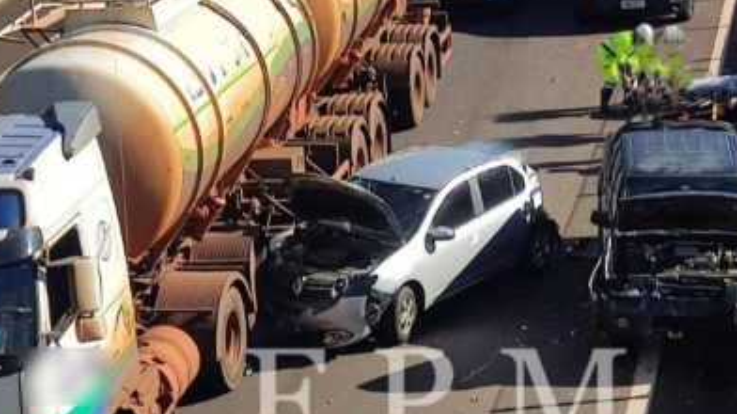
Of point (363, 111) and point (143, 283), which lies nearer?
point (143, 283)

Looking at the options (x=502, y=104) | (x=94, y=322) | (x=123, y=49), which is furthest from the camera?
(x=502, y=104)

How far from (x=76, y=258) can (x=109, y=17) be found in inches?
188

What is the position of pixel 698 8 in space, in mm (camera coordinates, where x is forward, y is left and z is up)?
(29318, -5953, 3579)

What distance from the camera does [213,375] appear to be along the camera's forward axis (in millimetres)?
15790

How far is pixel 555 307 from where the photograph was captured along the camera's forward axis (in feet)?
58.3

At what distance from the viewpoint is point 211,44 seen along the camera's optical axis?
16.6 metres

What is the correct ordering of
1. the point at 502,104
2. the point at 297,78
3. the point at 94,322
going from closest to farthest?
the point at 94,322 → the point at 297,78 → the point at 502,104

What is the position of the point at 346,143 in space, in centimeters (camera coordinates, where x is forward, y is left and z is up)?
(2019, 27, 78)

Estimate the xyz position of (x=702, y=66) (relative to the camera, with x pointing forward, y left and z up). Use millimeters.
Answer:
(25976, -5337, 2241)

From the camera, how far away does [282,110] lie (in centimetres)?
1881

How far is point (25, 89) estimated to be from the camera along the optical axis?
1476 centimetres

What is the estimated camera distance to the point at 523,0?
3097 cm

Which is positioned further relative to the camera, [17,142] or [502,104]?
[502,104]

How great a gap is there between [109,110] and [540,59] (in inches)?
537

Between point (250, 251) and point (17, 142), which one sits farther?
point (250, 251)

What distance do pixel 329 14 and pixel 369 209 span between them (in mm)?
4232

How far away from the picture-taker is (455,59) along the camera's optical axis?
27.5 meters

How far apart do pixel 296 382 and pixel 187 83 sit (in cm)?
316

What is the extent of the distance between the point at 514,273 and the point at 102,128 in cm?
596

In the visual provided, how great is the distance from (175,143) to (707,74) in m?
12.9

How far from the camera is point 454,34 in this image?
28991mm

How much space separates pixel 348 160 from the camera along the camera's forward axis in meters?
20.2
